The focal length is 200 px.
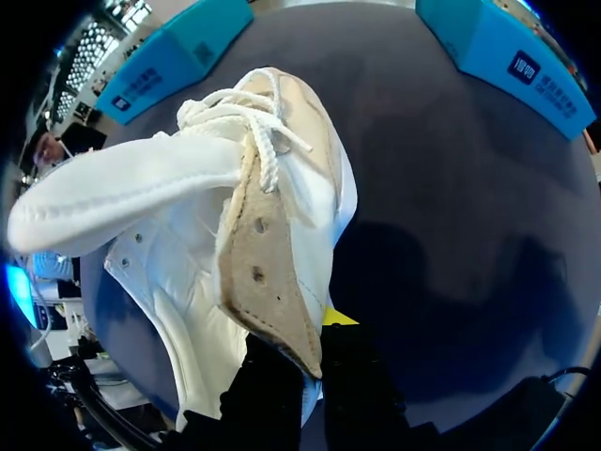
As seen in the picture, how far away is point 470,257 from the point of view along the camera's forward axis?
0.131m

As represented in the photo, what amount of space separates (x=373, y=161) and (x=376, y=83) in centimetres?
10.9

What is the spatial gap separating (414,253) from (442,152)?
0.101 m

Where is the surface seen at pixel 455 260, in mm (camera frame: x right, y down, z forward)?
(120, 25, 134)

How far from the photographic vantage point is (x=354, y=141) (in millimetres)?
164

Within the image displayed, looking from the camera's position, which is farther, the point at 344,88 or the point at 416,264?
the point at 344,88

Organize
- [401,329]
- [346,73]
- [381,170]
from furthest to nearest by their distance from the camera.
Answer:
1. [346,73]
2. [381,170]
3. [401,329]

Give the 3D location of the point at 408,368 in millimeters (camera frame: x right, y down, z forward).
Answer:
(82, 120, 127)

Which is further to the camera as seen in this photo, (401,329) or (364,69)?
(364,69)

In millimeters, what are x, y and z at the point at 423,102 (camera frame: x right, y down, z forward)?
(120, -139, 156)

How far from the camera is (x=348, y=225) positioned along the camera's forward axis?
0.156 meters

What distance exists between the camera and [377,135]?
161mm

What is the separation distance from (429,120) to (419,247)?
0.428 ft

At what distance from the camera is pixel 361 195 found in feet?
0.514

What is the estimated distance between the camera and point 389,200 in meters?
0.152

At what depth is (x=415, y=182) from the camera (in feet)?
0.491

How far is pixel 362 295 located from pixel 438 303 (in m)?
0.066

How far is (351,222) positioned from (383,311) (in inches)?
3.02

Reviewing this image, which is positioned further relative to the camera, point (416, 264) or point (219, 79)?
point (219, 79)

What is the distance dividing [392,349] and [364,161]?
163 mm

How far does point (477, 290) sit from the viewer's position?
0.125m

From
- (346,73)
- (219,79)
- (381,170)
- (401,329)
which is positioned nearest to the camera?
(401,329)

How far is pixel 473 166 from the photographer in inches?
5.48
